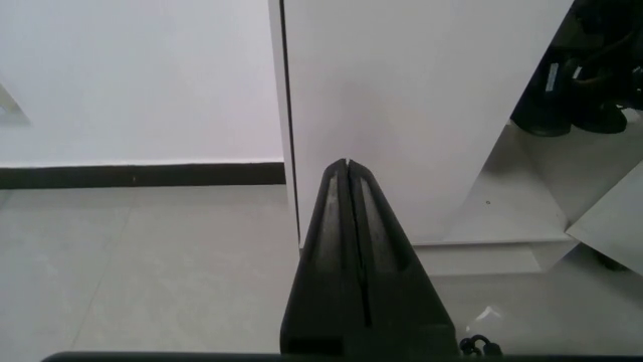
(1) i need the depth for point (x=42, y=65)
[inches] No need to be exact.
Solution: ~20 inches.
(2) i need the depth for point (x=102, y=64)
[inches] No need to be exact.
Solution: ~20 inches.
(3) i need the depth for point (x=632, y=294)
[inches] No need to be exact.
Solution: ~22 inches.
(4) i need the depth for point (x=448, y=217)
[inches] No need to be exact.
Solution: ~17 inches.
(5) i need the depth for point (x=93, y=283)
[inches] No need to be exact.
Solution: ~22 inches.
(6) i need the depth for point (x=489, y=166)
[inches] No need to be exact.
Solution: ~22 inches.
